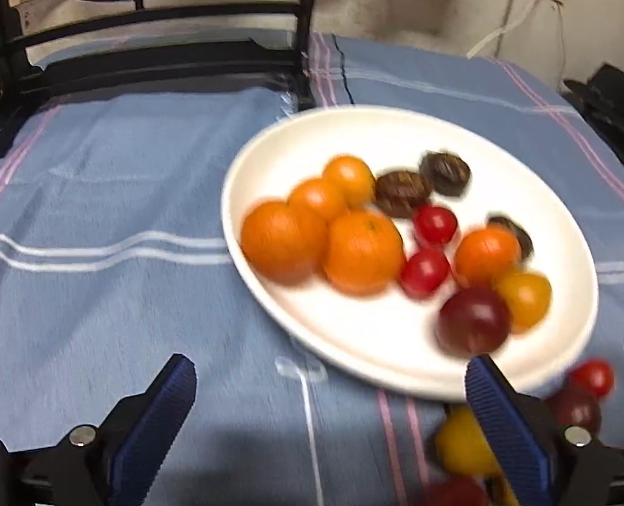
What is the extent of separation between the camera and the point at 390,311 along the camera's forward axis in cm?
20.4

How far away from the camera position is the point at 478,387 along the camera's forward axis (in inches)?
3.92

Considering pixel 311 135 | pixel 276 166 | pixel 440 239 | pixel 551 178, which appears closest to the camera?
pixel 440 239

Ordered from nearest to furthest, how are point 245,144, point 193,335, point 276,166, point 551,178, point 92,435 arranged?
point 92,435 → point 193,335 → point 276,166 → point 245,144 → point 551,178

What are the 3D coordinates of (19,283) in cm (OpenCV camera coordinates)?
(-19.1, 1.9, 18.9)

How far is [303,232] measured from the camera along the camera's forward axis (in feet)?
0.589

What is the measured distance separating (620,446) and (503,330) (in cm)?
12.9

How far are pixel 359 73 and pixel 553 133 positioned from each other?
10.72 inches

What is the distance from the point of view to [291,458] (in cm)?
15.0

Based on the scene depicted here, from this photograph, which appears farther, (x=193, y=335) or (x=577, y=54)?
(x=577, y=54)

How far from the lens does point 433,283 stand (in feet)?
0.638

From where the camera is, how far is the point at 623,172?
359mm

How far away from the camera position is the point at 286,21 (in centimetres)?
89.8

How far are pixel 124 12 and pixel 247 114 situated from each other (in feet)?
0.585

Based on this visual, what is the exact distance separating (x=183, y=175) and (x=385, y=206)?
153mm

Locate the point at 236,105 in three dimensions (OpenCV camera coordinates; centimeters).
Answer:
(-7.8, -15.1, 35.8)

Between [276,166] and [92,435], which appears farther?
[276,166]

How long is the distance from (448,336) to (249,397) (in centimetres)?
10.0

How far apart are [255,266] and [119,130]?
238 mm

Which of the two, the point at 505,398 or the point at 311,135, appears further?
the point at 311,135

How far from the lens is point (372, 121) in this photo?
0.304m

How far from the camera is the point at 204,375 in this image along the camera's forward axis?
6.78 inches

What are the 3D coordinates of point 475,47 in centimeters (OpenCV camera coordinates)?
(46.5, -60.1, 89.3)
